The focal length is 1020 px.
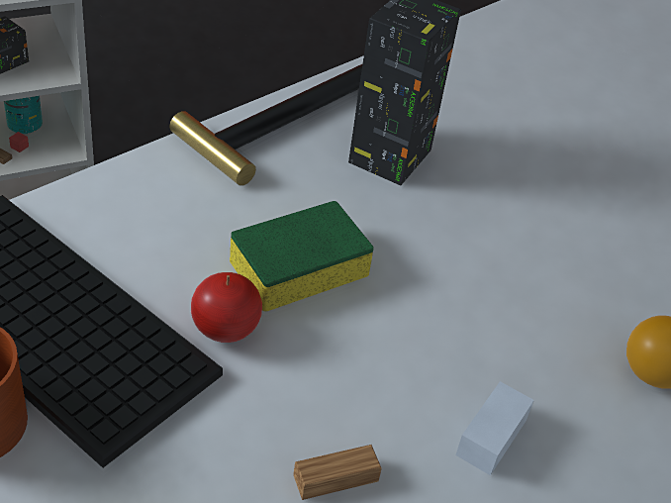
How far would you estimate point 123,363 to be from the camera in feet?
2.818

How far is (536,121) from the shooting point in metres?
1.199

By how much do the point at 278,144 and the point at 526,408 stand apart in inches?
16.68

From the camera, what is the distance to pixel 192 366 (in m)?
0.864

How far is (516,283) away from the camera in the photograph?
1.000 m

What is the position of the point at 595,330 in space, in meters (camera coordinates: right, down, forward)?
(0.246, 0.074, 0.966)

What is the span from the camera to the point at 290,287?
0.932 metres

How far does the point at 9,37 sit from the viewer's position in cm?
197.2

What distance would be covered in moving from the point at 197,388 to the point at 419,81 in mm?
369

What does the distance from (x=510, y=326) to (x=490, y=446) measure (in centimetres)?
16.5

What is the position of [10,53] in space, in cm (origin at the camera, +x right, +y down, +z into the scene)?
(-63.3, -38.4, 199.6)

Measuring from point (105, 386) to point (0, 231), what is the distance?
0.689 feet

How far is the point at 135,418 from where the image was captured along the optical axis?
2.695 ft

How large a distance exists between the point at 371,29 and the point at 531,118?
297mm

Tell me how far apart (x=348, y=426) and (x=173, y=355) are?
0.159m

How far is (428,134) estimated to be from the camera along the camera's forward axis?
3.597 feet

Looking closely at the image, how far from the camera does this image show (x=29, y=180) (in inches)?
93.31

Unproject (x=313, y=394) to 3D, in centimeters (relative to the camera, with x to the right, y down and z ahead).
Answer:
(-1.9, 12.2, 87.8)
